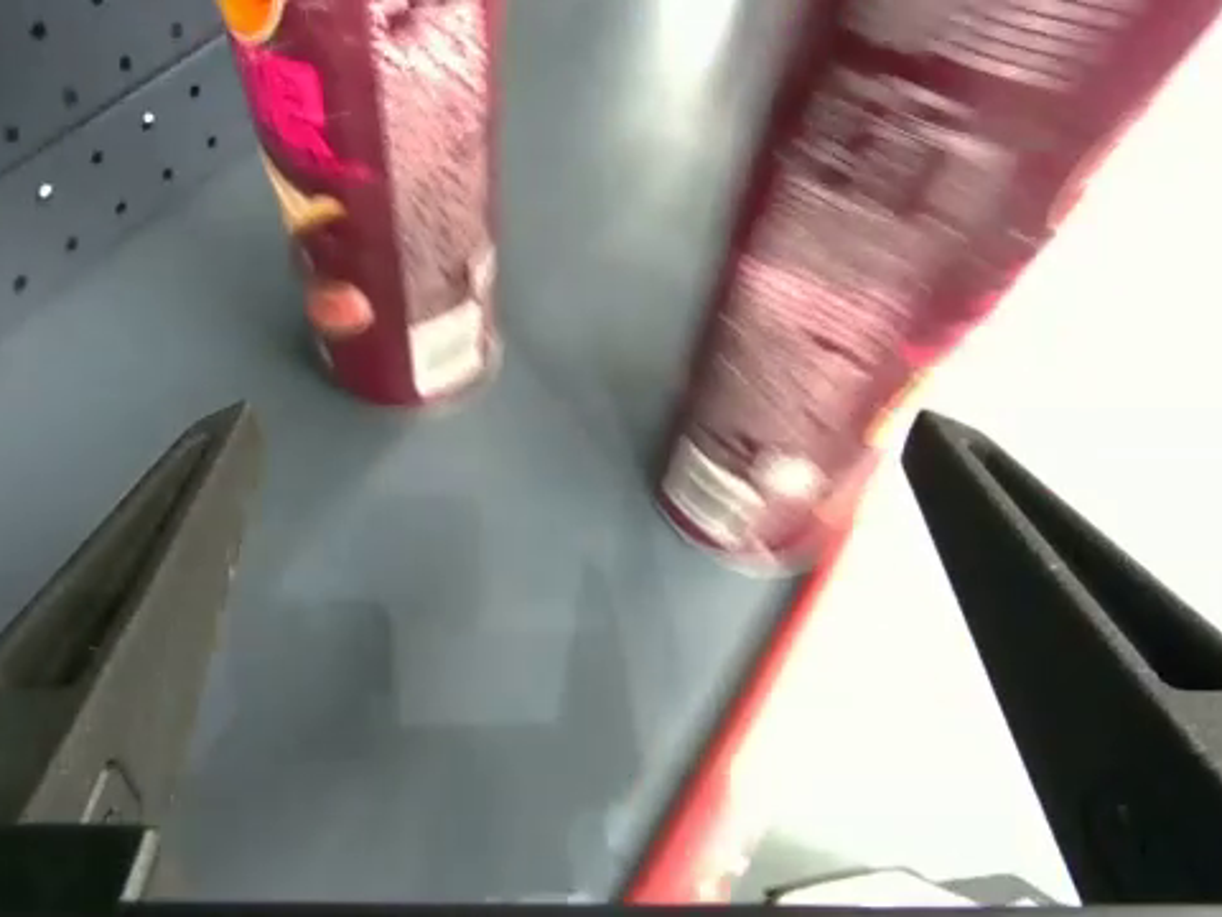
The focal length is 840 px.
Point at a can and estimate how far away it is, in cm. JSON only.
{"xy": [953, 110], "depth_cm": 14.3}
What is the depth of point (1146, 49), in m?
0.130
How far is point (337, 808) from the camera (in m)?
0.242
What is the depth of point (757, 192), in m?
0.183
